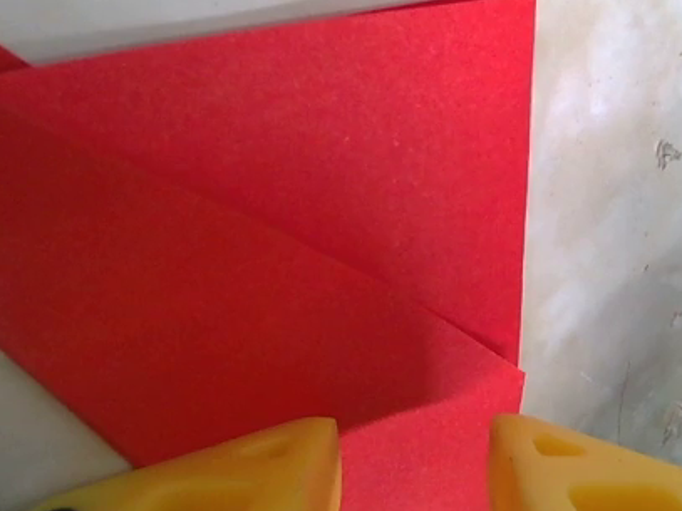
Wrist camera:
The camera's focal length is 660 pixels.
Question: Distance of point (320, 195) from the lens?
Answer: 7.8 centimeters

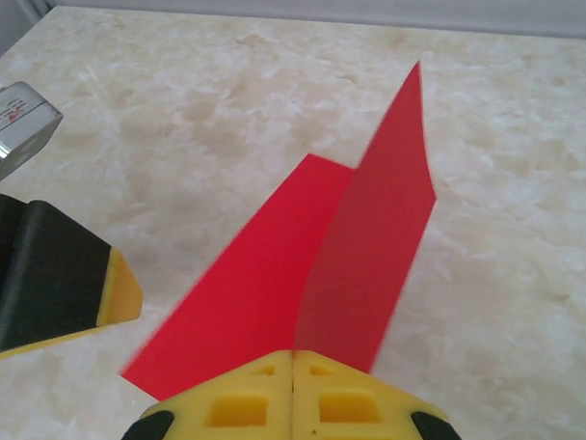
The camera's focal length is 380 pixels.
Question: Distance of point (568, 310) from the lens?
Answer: 28.2 centimeters

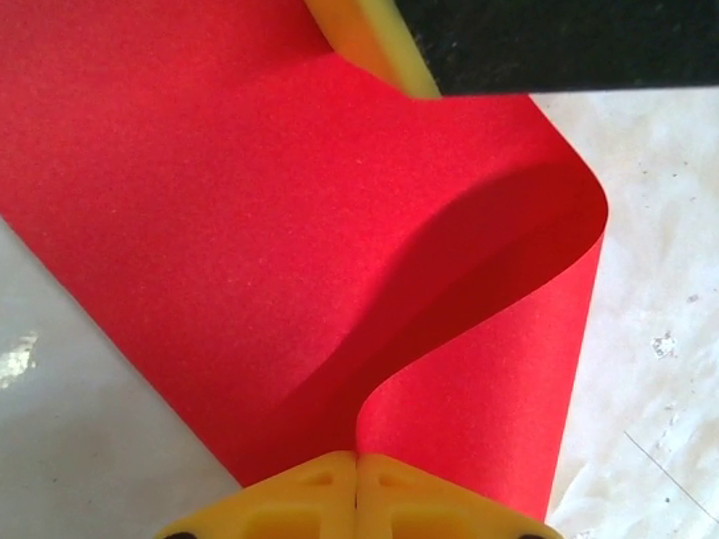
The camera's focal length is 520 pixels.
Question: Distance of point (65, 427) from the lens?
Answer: 8.5 centimeters

